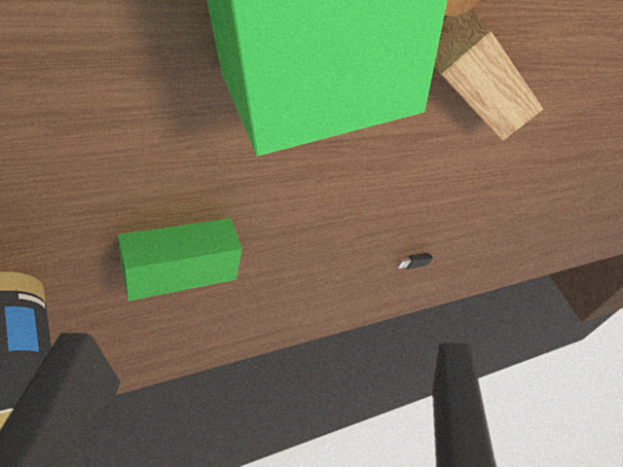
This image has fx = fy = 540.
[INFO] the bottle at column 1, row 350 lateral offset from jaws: Left by 0.21 m
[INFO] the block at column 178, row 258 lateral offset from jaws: Left by 0.12 m
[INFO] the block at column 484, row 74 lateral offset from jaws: Right by 0.09 m
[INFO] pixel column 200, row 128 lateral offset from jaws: Left by 0.09 m
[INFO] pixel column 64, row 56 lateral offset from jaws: Left by 0.13 m
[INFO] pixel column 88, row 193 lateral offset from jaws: Left by 0.16 m
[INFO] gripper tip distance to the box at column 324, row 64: 0.16 m
